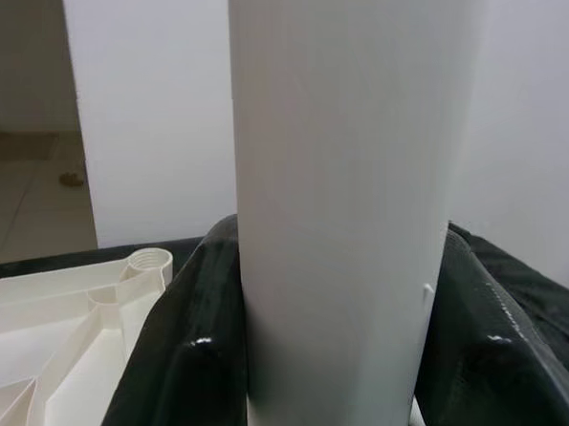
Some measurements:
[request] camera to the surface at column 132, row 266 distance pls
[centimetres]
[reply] ~50.3 cm
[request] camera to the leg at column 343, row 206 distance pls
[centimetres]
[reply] ~5.3 cm
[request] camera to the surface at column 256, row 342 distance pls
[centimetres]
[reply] ~6.6 cm
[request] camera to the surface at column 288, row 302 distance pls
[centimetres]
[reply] ~5.9 cm
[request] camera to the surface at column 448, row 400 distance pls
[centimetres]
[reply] ~5.8 cm
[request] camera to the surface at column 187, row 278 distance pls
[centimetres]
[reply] ~6.4 cm
